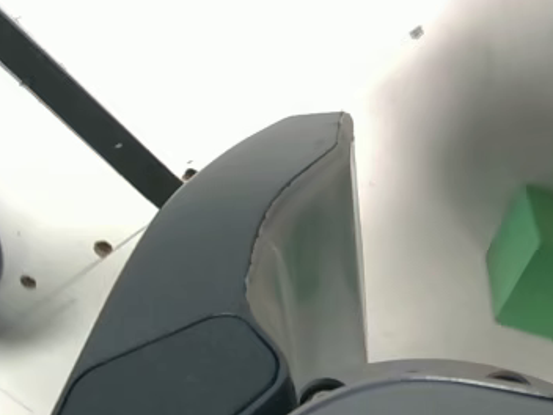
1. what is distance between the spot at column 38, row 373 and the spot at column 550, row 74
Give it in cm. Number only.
31
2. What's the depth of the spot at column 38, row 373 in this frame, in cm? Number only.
36
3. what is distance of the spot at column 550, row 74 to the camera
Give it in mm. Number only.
207
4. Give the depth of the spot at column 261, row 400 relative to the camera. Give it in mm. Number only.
68
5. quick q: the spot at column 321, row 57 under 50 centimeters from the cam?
yes
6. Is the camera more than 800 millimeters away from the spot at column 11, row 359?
no
